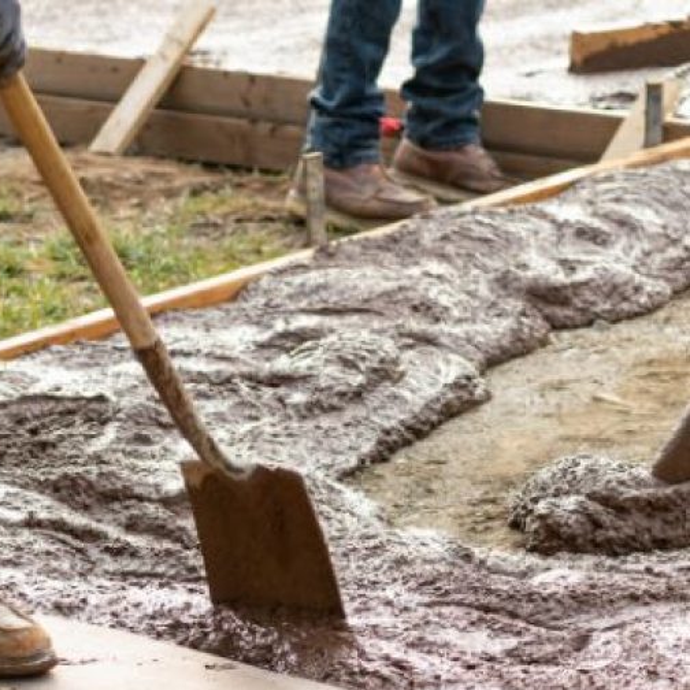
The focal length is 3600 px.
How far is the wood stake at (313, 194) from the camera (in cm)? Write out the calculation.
Opposite edges: (312, 151), (317, 248)
Real size ~ 30.8 cm
Apparent size = sqrt((317 - 312)**2 + (248 - 151)**2) = 97 px
Depth = focal length * real size / apparent size = 3600 * 30.8 / 97 = 1143.1 cm
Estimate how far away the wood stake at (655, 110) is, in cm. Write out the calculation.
Opposite edges: (654, 80), (653, 147)
Real size ~ 23.9 cm
Apparent size = sqrt((654 - 653)**2 + (147 - 80)**2) = 67 px
Depth = focal length * real size / apparent size = 3600 * 23.9 / 67 = 1284.2 cm
